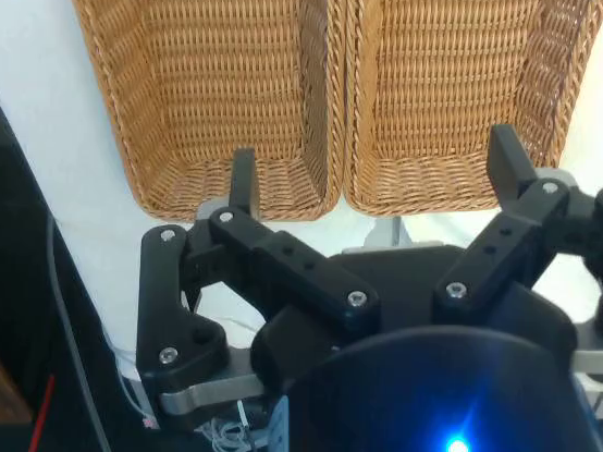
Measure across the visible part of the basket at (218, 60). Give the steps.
True span ≈ 19.8 cm
Edges: (102, 93), (344, 93)
Apparent span = 344 − 102 = 242 px
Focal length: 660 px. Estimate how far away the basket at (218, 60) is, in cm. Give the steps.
Depth = focal length × true span / apparent span = 660 × 19.8 / 242 = 54.0 cm
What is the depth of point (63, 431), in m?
1.14
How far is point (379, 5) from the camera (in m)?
0.53
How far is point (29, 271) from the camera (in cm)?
140.3
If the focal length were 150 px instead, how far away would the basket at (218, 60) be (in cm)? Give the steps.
Depth = focal length × true span / apparent span = 150 × 19.8 / 242 = 12.3 cm
